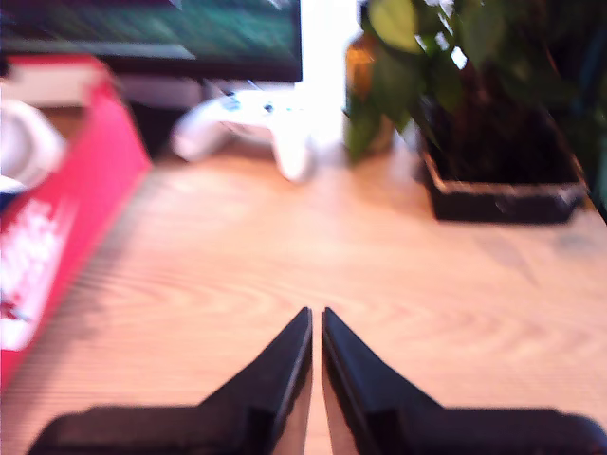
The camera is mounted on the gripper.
How far back from the point at (450, 398) is the point at (103, 63) along the optical axis? No need to be exact. 5 inches
